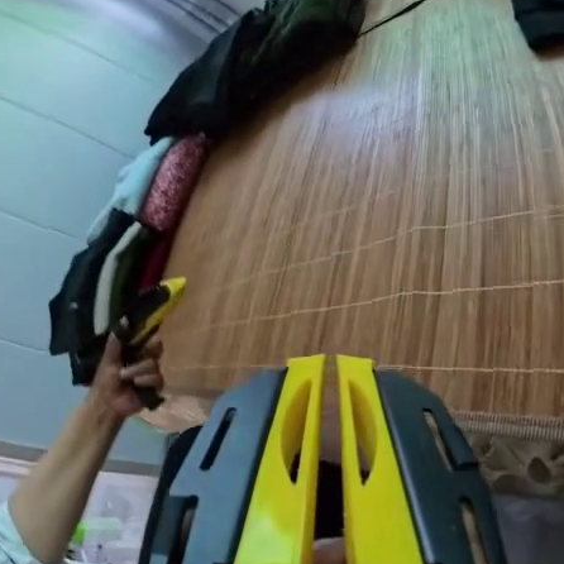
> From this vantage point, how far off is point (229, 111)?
Approx. 85.3 centimetres.
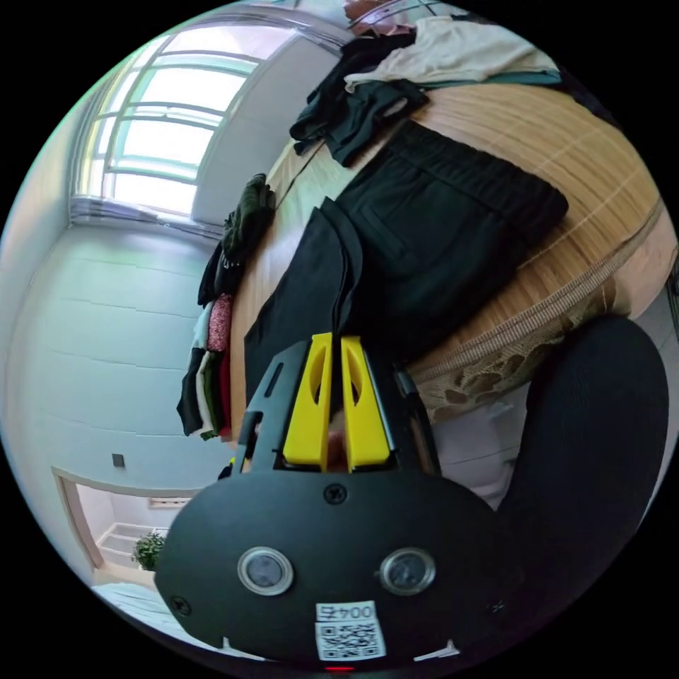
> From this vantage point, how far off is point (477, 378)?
Approx. 13.6 centimetres.
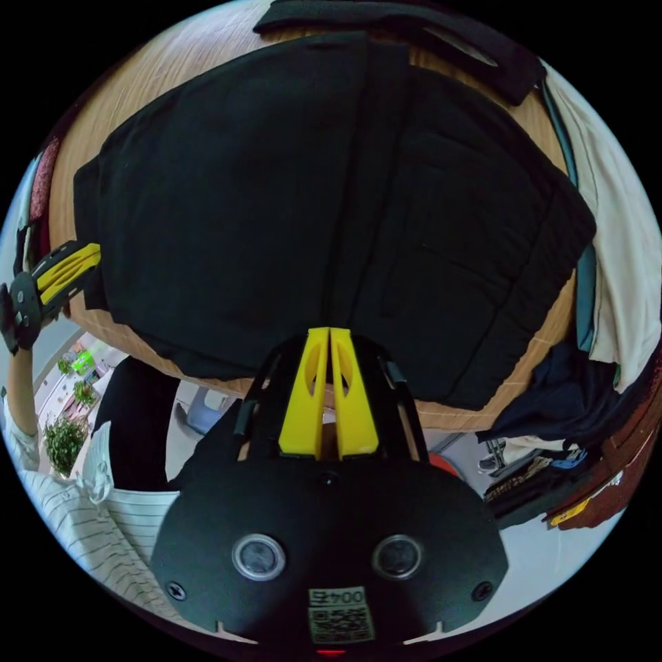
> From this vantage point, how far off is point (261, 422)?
Approx. 6.5 centimetres.
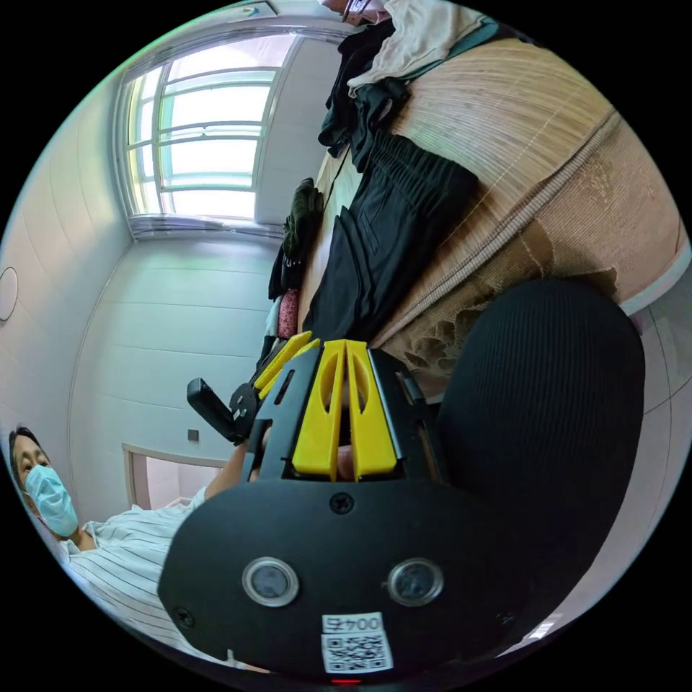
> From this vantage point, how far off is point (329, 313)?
Approx. 38.6 centimetres.
